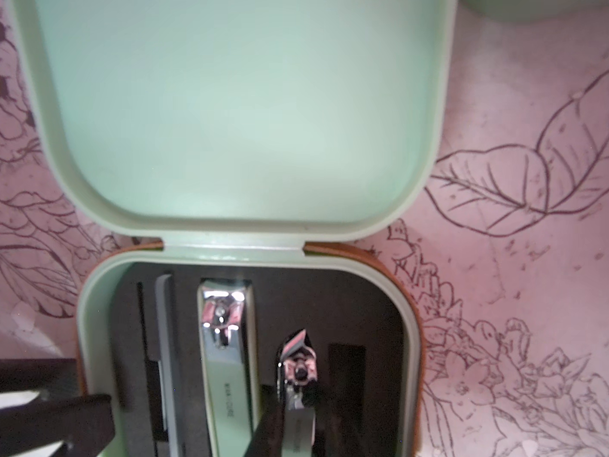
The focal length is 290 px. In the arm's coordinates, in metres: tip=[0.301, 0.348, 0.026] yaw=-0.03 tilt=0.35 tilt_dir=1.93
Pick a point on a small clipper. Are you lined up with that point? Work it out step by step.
Small clipper: pixel (299, 384)
Spot straight below the gripper: (305, 417)
Offset right in the image ≈ -0.002 m
Offset up in the image ≈ 0.012 m
Image right, in the arm's axes = (cos(yaw), sin(yaw)) = (cos(-0.03), sin(-0.03)) = (1.000, -0.030)
Image up, in the arm's axes = (-sin(yaw), cos(yaw)) = (0.030, 1.000)
Move = offset right × image right + offset up × image up = -0.002 × (1.000, -0.030) + 0.012 × (0.030, 1.000) = (-0.002, 0.012) m
New position = tip + move = (0.301, 0.348) + (-0.002, 0.012) = (0.299, 0.360) m
Distance to move = √((-0.002)² + 0.012²) = 0.012 m
Lined up (within 0.02 m)? 0.012 < 0.02, so yes
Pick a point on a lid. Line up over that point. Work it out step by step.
Lid: pixel (237, 112)
Spot straight below the gripper: (305, 417)
Offset right in the image ≈ -0.019 m
Offset up in the image ≈ 0.087 m
Image right, in the arm's axes = (cos(yaw), sin(yaw)) = (cos(-0.03), sin(-0.03)) = (1.000, -0.030)
Image up, in the arm's axes = (-sin(yaw), cos(yaw)) = (0.030, 1.000)
Move = offset right × image right + offset up × image up = -0.019 × (1.000, -0.030) + 0.087 × (0.030, 1.000) = (-0.016, 0.088) m
New position = tip + move = (0.301, 0.348) + (-0.016, 0.088) = (0.285, 0.436) m
Distance to move = √((-0.016)² + 0.088²) = 0.089 m
Lined up to begin with (within 0.02 m)? 0.089 ≥ 0.02, so no
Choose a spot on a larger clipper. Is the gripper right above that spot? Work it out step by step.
Larger clipper: pixel (225, 371)
Spot straight below the gripper: (305, 417)
Offset right in the image ≈ -0.026 m
Offset up in the image ≈ 0.015 m
Image right, in the arm's axes = (cos(yaw), sin(yaw)) = (cos(-0.03), sin(-0.03)) = (1.000, -0.030)
Image up, in the arm's axes = (-sin(yaw), cos(yaw)) = (0.030, 1.000)
Move = offset right × image right + offset up × image up = -0.026 × (1.000, -0.030) + 0.015 × (0.030, 1.000) = (-0.026, 0.016) m
New position = tip + move = (0.301, 0.348) + (-0.026, 0.016) = (0.275, 0.364) m
Distance to move = √((-0.026)² + 0.016²) = 0.031 m
Lined up (within 0.02 m)? 0.031 ≥ 0.02, so no
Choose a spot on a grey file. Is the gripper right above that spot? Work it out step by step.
Grey file: pixel (165, 379)
Spot straight below the gripper: (305, 417)
Offset right in the image ≈ -0.049 m
Offset up in the image ≈ 0.009 m
Image right, in the arm's axes = (cos(yaw), sin(yaw)) = (cos(-0.03), sin(-0.03)) = (1.000, -0.030)
Image up, in the arm's axes = (-sin(yaw), cos(yaw)) = (0.030, 1.000)
Move = offset right × image right + offset up × image up = -0.049 × (1.000, -0.030) + 0.009 × (0.030, 1.000) = (-0.049, 0.010) m
New position = tip + move = (0.301, 0.348) + (-0.049, 0.010) = (0.252, 0.358) m
Distance to move = √((-0.049)² + 0.010²) = 0.050 m
Lined up (within 0.02 m)? 0.050 ≥ 0.02, so no
